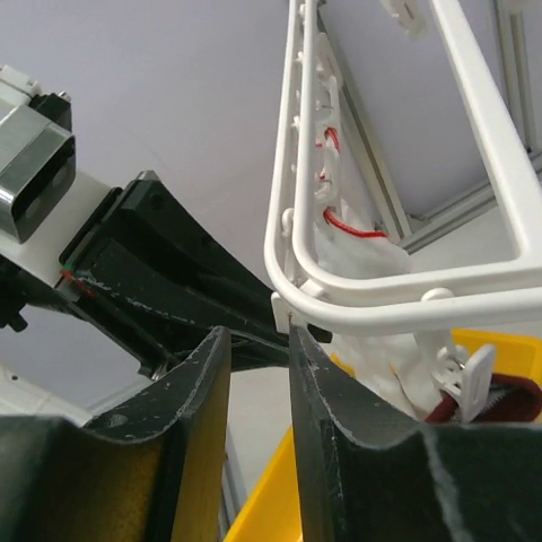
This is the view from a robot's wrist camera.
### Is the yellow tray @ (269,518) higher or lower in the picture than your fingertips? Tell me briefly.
The yellow tray @ (269,518) is lower in the picture.

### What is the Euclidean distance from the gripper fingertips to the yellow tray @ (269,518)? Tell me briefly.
Approximately 42.7 cm.

